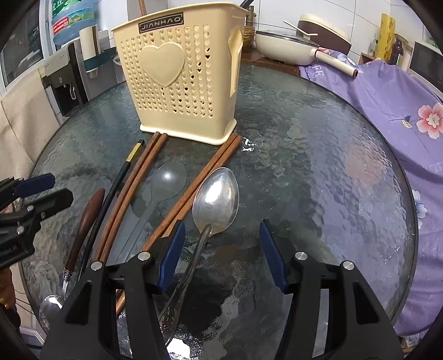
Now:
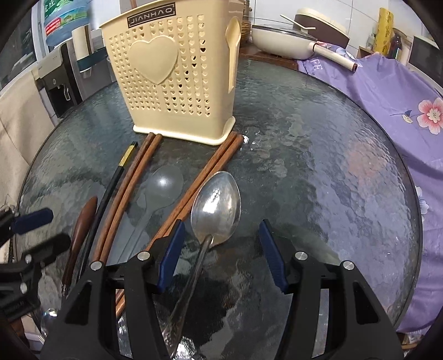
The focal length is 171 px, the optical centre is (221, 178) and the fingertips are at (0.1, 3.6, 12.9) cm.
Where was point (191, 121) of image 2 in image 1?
[195, 122]
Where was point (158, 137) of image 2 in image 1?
[164, 136]
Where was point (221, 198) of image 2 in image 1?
[221, 191]
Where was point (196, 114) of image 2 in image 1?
[200, 116]
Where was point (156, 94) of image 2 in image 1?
[163, 95]
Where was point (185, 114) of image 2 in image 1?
[190, 115]
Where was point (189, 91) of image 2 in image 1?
[194, 94]
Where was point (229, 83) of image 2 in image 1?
[231, 88]
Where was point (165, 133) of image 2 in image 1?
[171, 133]
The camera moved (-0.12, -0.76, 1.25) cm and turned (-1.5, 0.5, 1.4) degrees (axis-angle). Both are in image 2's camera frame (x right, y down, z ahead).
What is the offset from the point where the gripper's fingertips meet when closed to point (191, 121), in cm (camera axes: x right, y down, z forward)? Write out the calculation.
Same point in image 1: (195, 122)
Lens distortion: small
Corrected for the turn = (195, 122) rotated by (1.5, -0.5, -1.4) degrees = (192, 118)
Disparity in y = 118 − 121 = -3 px, too small to triangulate
Depth by eye ≈ 17.1 cm
Right of the camera ≈ -3.1 cm
Down from the camera ≈ -6.0 cm
From the fingertips = (right, down, depth) − fingertips = (-3.1, -6.0, 17.1) − (0.1, 3.6, 12.9) = (-3.2, -9.6, 4.2) cm
Would the fingertips close on that exact spot? no
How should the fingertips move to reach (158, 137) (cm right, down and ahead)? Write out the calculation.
Same point in image 1: (164, 136)
Lens distortion: small
Corrected for the turn = (164, 136) rotated by (1.5, -0.5, -1.4) degrees = (161, 133)
Disparity in y = 133 − 137 = -4 px, too small to triangulate
Depth by eye ≈ 18.9 cm
Right of the camera ≈ -7.4 cm
Down from the camera ≈ -4.9 cm
From the fingertips = (right, down, depth) − fingertips = (-7.4, -4.9, 18.9) − (0.1, 3.6, 12.9) = (-7.5, -8.5, 6.0) cm
Would the fingertips close on that exact spot? no
